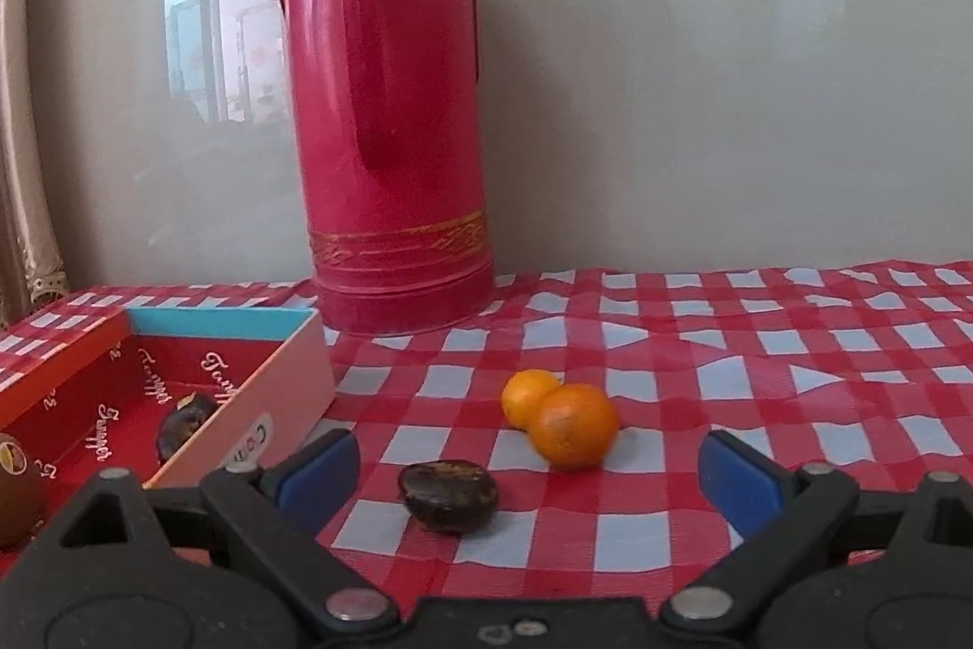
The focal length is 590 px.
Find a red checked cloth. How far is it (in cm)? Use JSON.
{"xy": [860, 395], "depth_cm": 28.7}
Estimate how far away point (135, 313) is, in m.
0.338
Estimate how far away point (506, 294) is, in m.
0.480
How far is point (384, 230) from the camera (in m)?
0.400
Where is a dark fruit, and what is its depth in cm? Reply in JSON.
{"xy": [449, 497], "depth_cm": 21.6}
